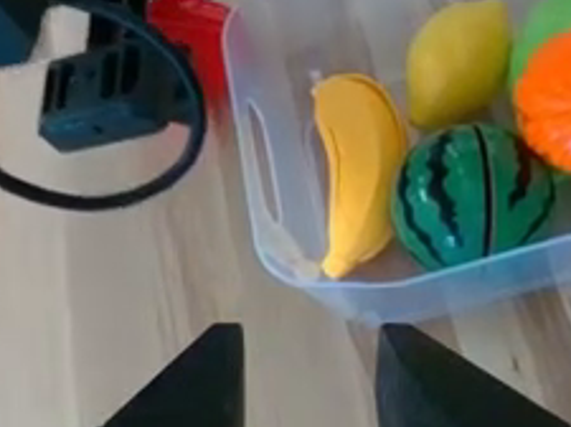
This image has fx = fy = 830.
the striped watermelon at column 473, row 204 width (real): 6.0 cm
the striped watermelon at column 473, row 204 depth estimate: 30.6 cm
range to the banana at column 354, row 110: 34.5 cm
